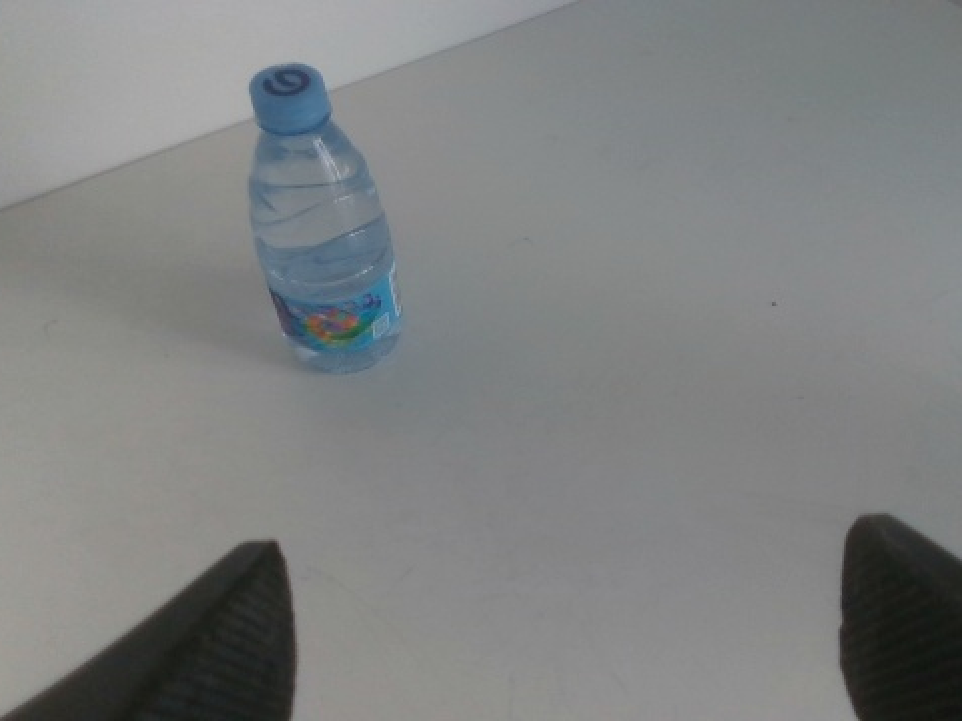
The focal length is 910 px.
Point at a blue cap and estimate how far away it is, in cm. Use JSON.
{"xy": [287, 89], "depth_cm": 38.2}
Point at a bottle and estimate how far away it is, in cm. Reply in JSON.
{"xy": [321, 237], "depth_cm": 41.1}
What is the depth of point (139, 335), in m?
0.508
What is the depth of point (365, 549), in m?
0.417
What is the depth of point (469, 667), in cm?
37.8
